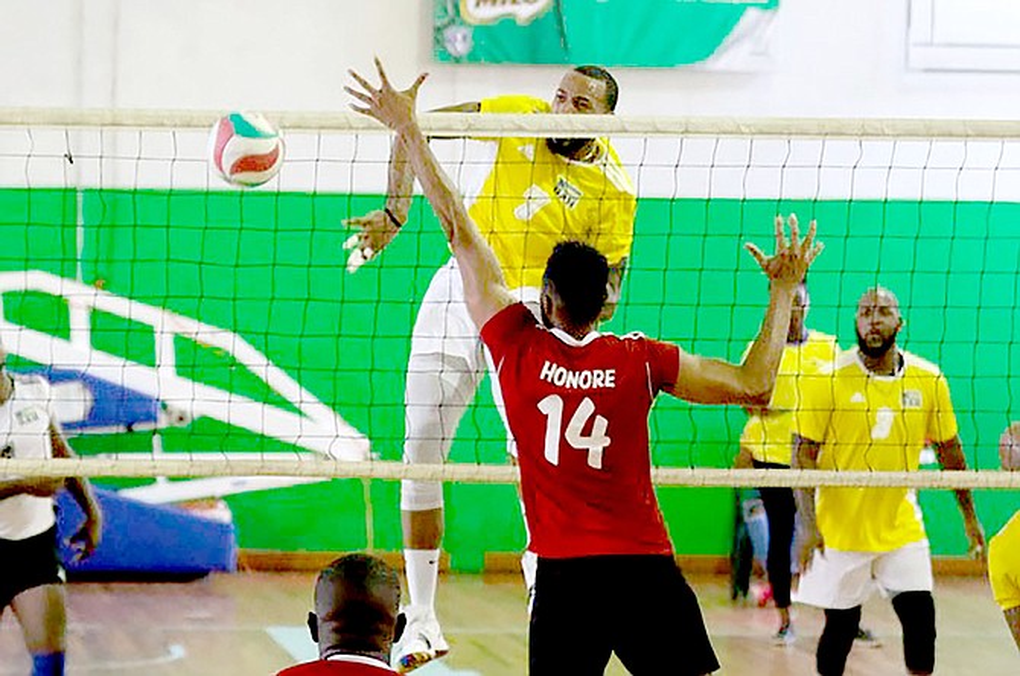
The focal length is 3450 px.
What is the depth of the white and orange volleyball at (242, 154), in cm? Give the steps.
Opposite edges: (246, 112), (246, 187)
Physical size ≈ 24.8 cm
Size in the image = 187 − 112 = 75 px
Depth = focal length × physical size ÷ size in the image = 3450 × 24.8 ÷ 75 = 1140.8 cm
